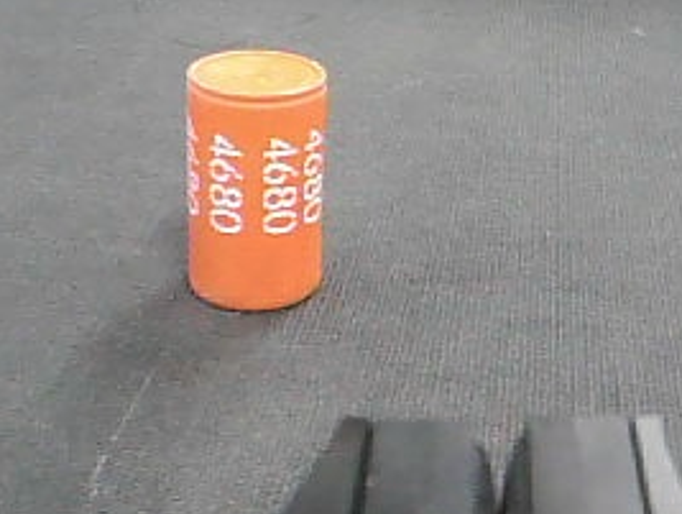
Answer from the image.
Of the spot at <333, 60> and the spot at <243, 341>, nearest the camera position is the spot at <243, 341>.
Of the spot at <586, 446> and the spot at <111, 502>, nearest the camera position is the spot at <586, 446>.
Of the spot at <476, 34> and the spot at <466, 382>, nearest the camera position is the spot at <466, 382>.
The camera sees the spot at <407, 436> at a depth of 4.2 inches.
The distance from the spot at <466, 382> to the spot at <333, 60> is 12.3 inches.
